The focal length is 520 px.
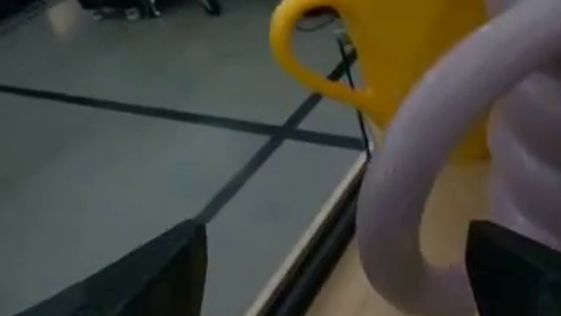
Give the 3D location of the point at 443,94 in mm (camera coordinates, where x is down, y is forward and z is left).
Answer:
(-11, 93, -30)

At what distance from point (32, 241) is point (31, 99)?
144.3 cm

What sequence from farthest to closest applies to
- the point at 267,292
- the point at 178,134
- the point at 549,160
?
1. the point at 178,134
2. the point at 267,292
3. the point at 549,160

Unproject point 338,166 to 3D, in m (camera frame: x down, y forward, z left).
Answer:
(0.032, 1.883, -0.211)

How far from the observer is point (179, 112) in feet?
8.325

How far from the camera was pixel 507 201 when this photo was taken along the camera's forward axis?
5.54 inches

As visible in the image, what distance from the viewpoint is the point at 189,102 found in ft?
8.488

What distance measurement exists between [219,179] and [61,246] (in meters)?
0.634

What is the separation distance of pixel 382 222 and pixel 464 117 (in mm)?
27

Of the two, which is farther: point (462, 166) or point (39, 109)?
point (39, 109)

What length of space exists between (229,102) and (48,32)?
2461 millimetres

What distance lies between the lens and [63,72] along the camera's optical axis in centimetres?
342.1

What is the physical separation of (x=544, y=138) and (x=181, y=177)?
2.038m

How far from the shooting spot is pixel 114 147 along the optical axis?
2.437m

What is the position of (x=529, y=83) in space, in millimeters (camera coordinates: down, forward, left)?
(-17, 116, -57)

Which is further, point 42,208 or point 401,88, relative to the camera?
point 42,208

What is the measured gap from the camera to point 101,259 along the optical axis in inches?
72.12

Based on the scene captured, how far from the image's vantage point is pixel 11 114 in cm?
307.0

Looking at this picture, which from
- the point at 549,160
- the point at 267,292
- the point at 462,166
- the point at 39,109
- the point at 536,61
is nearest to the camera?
the point at 536,61

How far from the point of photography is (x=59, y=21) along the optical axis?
4.355 meters

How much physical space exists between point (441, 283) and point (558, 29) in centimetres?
6.2

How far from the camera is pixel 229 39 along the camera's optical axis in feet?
10.150

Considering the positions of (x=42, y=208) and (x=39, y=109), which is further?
(x=39, y=109)
